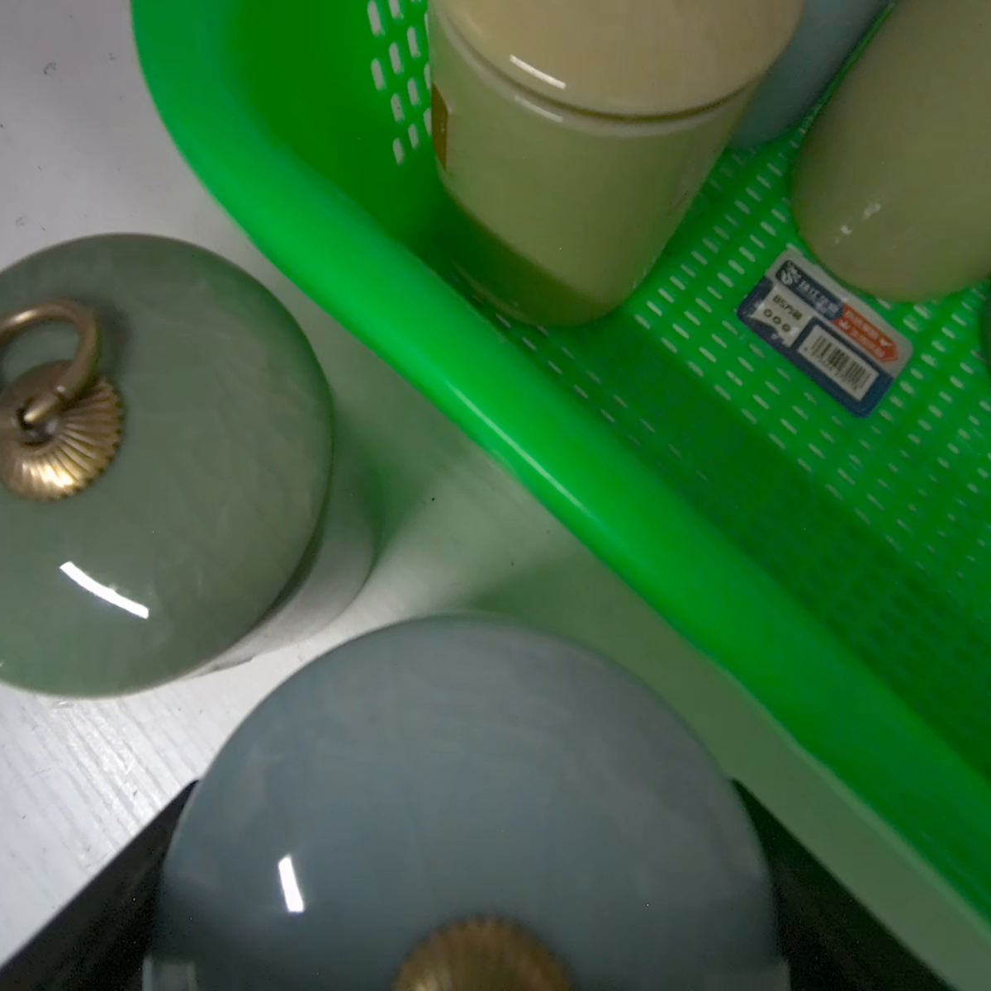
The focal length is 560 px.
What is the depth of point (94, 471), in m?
0.09
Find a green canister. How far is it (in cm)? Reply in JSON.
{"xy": [102, 481], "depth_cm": 9.0}
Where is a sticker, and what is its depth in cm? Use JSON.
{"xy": [823, 329], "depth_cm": 19.4}
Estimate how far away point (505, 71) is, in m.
0.11
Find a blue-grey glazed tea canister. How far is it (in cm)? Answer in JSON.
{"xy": [471, 772], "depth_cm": 6.7}
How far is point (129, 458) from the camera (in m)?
0.09
